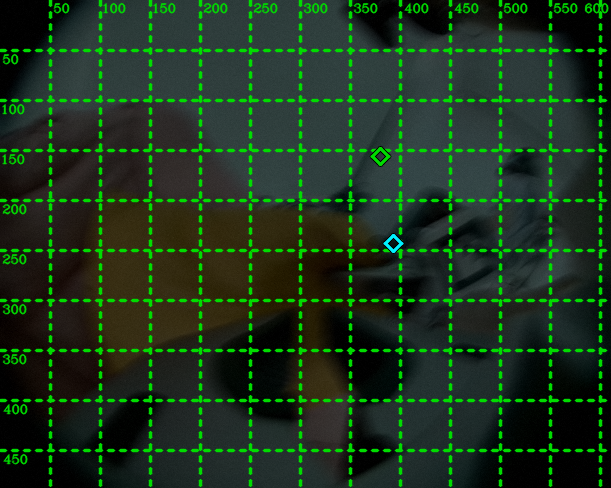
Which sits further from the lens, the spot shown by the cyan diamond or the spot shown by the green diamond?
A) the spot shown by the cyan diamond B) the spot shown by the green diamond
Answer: A
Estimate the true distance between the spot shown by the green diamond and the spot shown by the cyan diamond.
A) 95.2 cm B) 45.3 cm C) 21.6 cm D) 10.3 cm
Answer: A
